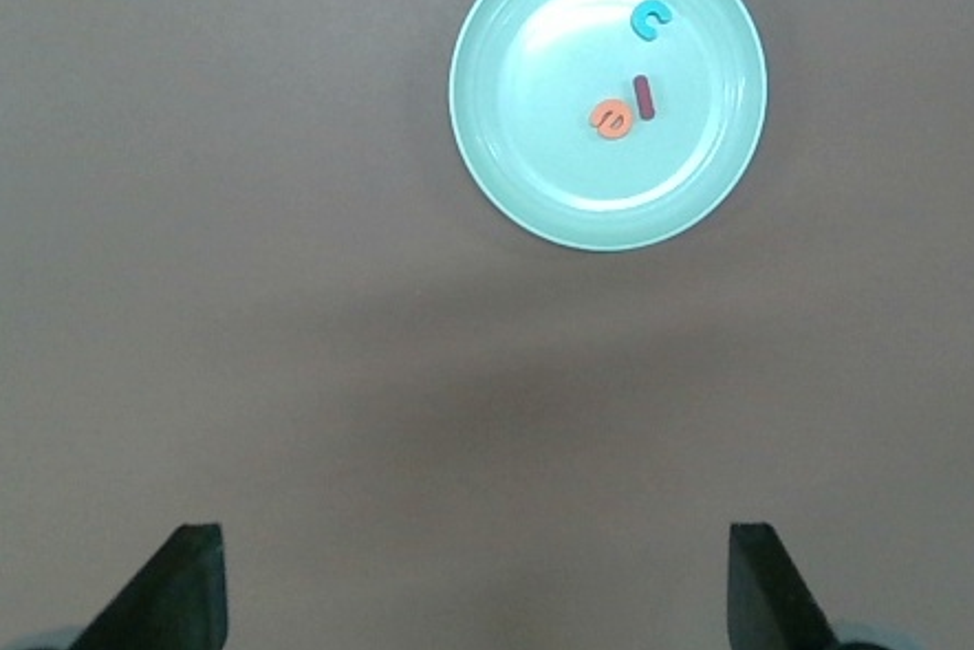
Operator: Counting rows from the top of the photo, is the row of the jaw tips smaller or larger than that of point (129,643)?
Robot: The row number is smaller for the jaw tips.
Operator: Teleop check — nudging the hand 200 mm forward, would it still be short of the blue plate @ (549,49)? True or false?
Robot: True
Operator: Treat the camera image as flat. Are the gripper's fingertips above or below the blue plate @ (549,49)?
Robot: The gripper's fingertips appear below the blue plate @ (549,49) in the camera image.
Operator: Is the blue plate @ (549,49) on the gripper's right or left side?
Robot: Confirmed: right.
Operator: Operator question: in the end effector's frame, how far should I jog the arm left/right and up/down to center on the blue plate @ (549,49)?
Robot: Shift 20 mm to the right and 136 mm up.
